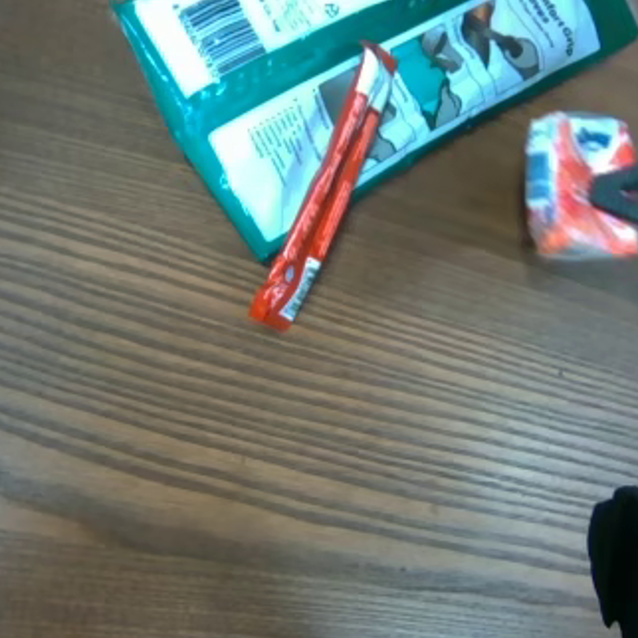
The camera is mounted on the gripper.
Which is farther away in this picture, the barcode @ 212,18 or the green packet? The green packet
Would you mind estimating how wide the barcode @ 212,18 is (mm)? 29 mm
What is the true 3D distance from the green packet @ 500,12 to the barcode @ 212,18 (mm)? 164 mm
